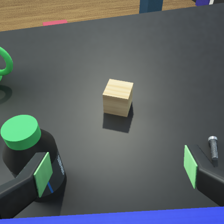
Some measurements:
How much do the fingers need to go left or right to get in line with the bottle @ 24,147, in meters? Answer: 0.081 m to the left
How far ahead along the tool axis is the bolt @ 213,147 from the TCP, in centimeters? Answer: 13.2 cm
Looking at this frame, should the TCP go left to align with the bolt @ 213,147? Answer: no
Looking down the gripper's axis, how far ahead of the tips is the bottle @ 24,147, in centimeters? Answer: 3.9 cm
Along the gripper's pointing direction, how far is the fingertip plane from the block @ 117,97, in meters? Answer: 0.178 m
